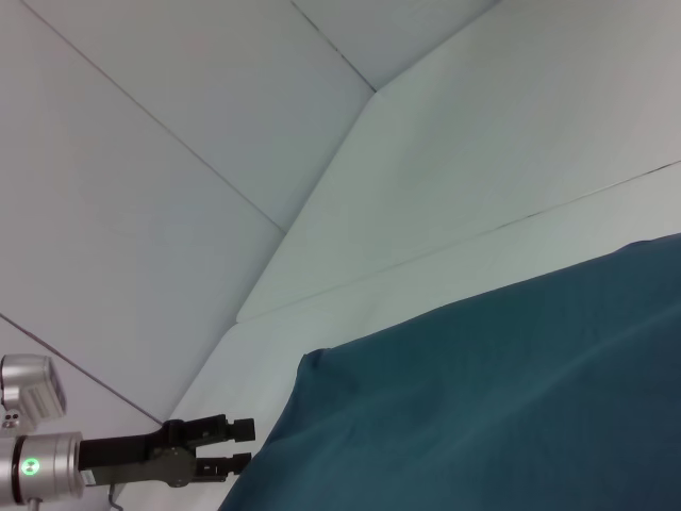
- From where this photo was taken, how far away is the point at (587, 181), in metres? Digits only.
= 0.540
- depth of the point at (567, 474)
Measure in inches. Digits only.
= 13.3
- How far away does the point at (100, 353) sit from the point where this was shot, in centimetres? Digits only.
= 95.1
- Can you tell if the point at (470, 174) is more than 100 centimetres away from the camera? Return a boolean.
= false
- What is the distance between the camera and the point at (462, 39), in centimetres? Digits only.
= 112.7
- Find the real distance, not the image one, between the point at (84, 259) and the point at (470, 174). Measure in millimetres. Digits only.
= 590
